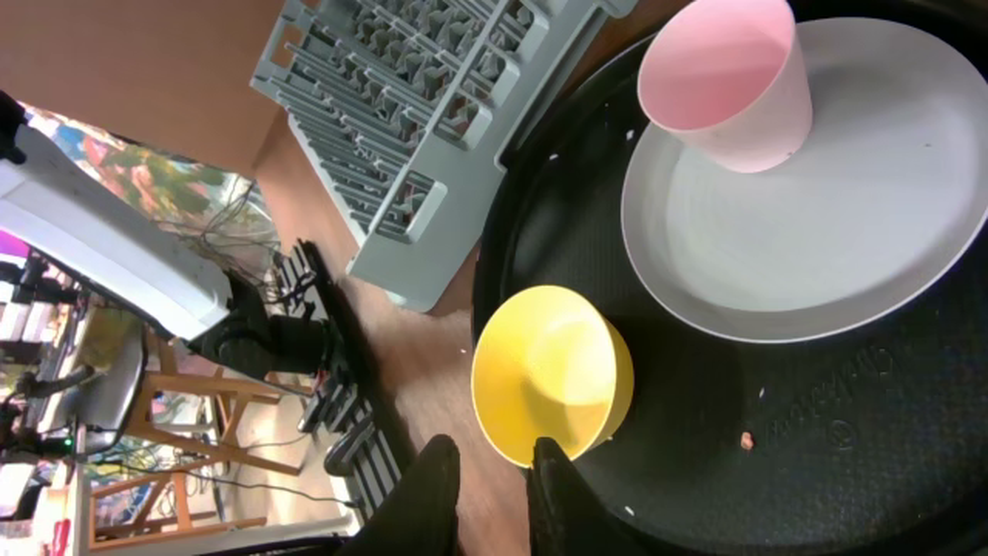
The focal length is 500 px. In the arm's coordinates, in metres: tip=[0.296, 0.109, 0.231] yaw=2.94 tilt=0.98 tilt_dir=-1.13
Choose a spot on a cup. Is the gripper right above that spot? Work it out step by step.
Cup: at (721, 76)
Spot straight below the gripper: (788, 443)
Error right in the image ≈ 0.014 m, ignoring height (the point only appears left of the landing spot because of the viewpoint)
Error up in the image ≈ 0.176 m
Image right, in the arm's axes = (cos(yaw), sin(yaw)) = (cos(2.94), sin(2.94)) = (-0.980, 0.200)
Image up, in the arm's axes = (-sin(yaw), cos(yaw)) = (-0.200, -0.980)
Move = error right × image right + error up × image up = 0.014 × (-0.980, 0.200) + 0.176 × (-0.200, -0.980) = (-0.049, -0.170) m
New position = tip + move = (0.296, 0.109) + (-0.049, -0.170) = (0.247, -0.061) m
Length of the move = √((-0.049)² + (-0.170)²) = 0.177 m
Lined up (within 0.02 m)? 0.177 ≥ 0.02, so no
